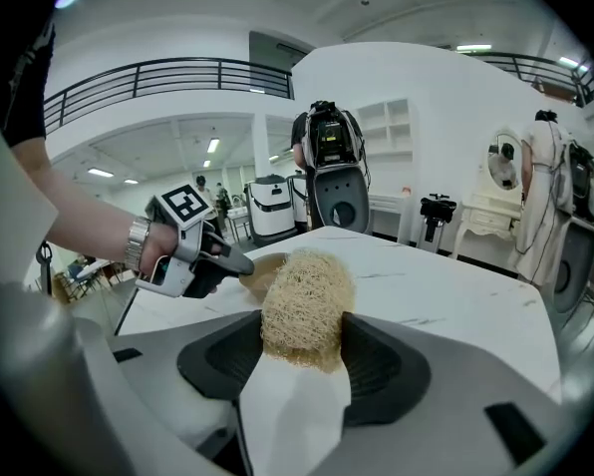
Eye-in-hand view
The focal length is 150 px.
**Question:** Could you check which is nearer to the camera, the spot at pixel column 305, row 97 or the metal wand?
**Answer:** I don't see the metal wand anywhere in the frame.

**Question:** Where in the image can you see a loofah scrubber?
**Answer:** column 306, row 306

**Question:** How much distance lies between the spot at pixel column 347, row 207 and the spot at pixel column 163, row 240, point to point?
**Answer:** The real-world distance between the spot at pixel column 347, row 207 and the spot at pixel column 163, row 240 is approximately 93.0 cm.

